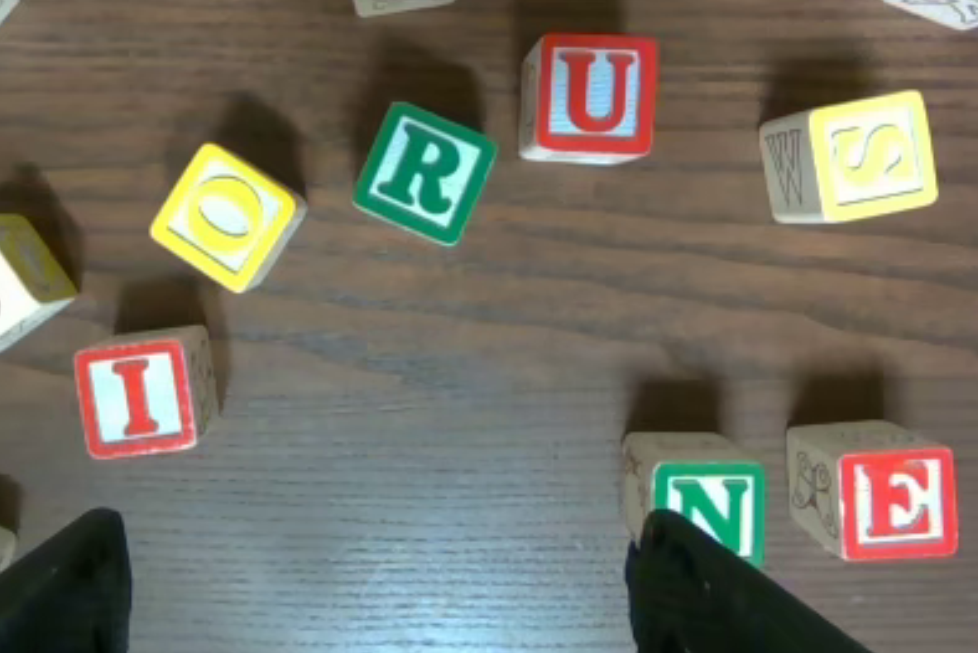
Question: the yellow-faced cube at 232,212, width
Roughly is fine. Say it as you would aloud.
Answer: thirty-two millimetres

